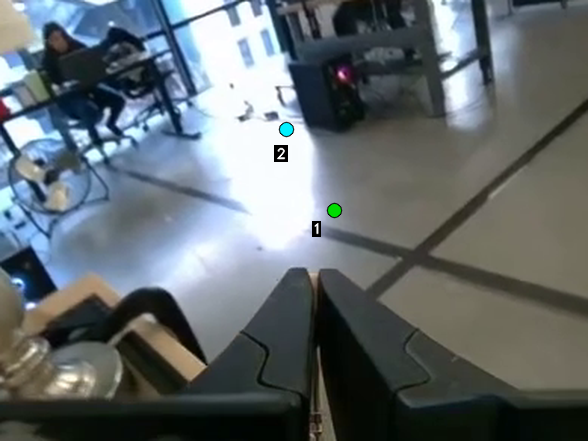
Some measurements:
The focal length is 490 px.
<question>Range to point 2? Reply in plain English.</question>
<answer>I'd say 3.74 metres.</answer>
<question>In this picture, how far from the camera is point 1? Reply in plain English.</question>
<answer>That's 2.41 metres.</answer>
